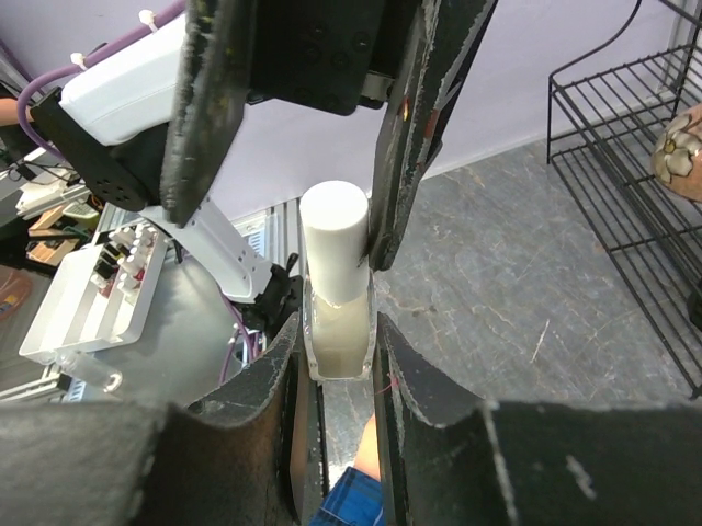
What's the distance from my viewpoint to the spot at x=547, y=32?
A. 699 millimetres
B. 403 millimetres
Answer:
A. 699 millimetres
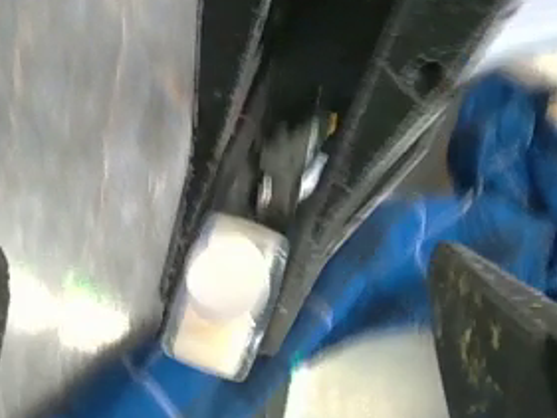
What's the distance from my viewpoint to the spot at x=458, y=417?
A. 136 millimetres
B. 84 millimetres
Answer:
A. 136 millimetres
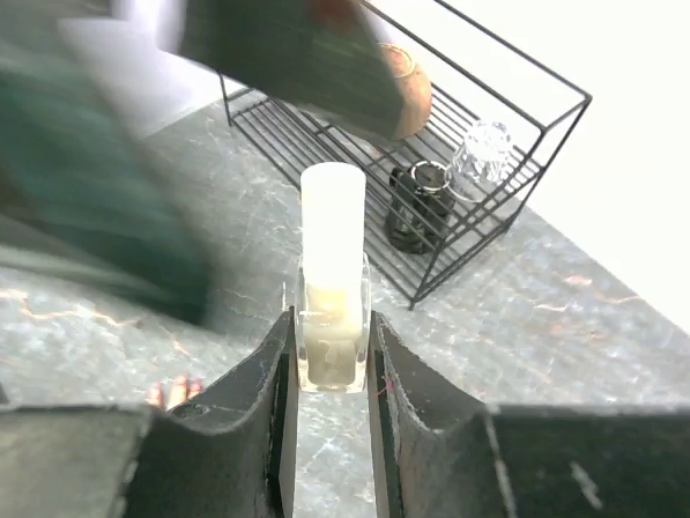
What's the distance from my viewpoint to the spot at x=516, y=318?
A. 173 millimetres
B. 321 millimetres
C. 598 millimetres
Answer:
C. 598 millimetres
